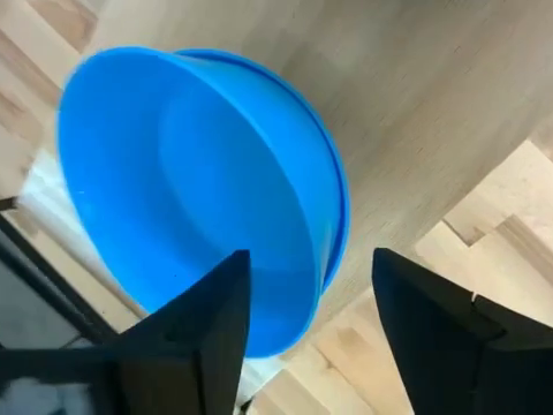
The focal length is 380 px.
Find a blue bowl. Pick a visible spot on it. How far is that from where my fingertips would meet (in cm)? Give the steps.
Where the fingertips would meet: pixel (321, 271), depth ≈ 10.9 cm
Blue bowl: pixel (206, 178), depth ≈ 17.7 cm
Forward = object depth - fingertip depth = 17.7 - 10.9 = 6.8 cm
Right of the fingertips ≈ -4.7 cm
Down from the fingertips ≈ -3.2 cm
Total distance = √(forward² + right² + down²) = √(6.8² + (-4.7)² + (-3.2)²) = 8.9 cm
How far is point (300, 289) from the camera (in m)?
0.157
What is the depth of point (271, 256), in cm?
17.4
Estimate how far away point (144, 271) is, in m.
0.173
